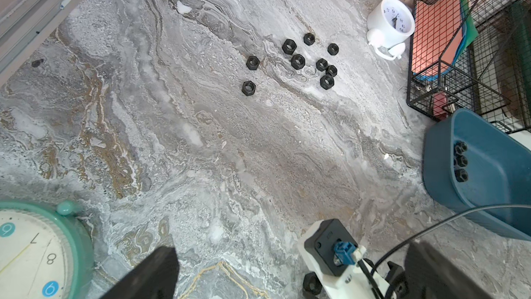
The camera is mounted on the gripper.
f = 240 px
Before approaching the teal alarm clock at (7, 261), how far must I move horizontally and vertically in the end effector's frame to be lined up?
222 mm left, 94 mm down.
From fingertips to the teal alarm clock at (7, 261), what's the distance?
Approximately 248 mm.
